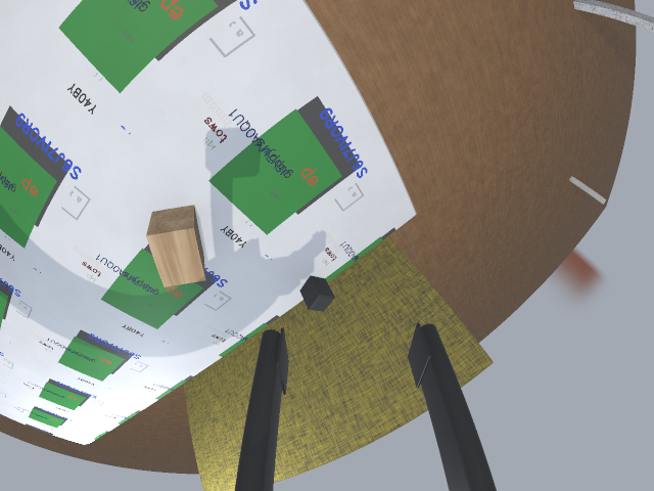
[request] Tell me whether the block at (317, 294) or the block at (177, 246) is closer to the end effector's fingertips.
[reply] the block at (177, 246)
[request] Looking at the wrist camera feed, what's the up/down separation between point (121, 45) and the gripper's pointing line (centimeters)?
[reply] 13.8 centimetres up
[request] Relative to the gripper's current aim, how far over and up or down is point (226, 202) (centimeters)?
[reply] 8.1 centimetres to the left; 1.8 centimetres up
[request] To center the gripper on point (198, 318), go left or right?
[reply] left
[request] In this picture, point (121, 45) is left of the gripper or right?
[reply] left
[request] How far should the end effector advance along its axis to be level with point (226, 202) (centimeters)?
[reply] 11.6 centimetres
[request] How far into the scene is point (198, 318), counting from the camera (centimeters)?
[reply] 25.6 centimetres
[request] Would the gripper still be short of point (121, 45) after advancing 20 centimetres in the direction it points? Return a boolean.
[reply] false
